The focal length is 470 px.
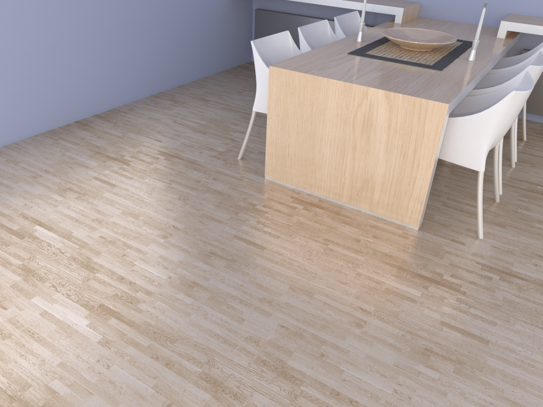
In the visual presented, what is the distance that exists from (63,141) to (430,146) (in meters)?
2.50

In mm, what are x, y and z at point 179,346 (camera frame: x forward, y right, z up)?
(1823, -356, -550)

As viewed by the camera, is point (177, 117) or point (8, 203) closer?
point (8, 203)

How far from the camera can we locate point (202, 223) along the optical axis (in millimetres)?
2555

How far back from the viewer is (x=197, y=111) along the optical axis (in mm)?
4010

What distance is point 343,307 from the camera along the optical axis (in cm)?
205

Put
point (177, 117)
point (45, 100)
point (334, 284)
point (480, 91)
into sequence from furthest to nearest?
point (177, 117) → point (45, 100) → point (480, 91) → point (334, 284)

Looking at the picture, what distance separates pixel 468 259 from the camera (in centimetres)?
238

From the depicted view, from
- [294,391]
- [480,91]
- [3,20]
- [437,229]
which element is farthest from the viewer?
[3,20]

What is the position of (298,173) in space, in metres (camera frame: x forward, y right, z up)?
(2.87, 0.16, 0.18)

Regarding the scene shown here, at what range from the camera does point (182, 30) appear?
4389mm

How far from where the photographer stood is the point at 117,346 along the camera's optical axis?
181 cm

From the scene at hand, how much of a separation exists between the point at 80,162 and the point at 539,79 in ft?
12.1

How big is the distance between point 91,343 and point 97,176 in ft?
4.58

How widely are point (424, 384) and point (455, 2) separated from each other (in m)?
3.55

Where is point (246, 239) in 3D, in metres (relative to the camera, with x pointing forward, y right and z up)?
(2.45, -0.13, -0.19)

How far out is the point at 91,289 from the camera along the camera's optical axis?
6.80 ft

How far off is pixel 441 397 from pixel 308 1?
3694 millimetres

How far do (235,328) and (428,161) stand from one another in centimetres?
127

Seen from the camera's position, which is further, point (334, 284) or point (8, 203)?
point (8, 203)

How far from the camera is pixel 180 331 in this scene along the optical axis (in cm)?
188

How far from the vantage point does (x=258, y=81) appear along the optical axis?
2.94 metres

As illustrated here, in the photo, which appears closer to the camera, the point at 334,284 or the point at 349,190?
the point at 334,284
